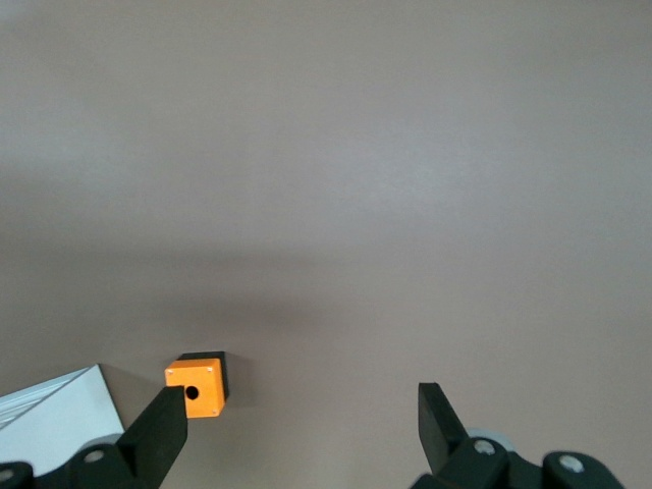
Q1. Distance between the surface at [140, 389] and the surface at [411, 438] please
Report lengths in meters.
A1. 0.451m

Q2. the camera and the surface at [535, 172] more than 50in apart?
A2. no

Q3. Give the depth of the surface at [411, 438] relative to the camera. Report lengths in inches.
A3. 25.2in

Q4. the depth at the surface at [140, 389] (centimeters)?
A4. 64.2cm

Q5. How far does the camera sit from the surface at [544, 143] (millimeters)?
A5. 586mm

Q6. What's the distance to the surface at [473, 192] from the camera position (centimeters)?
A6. 59.7cm

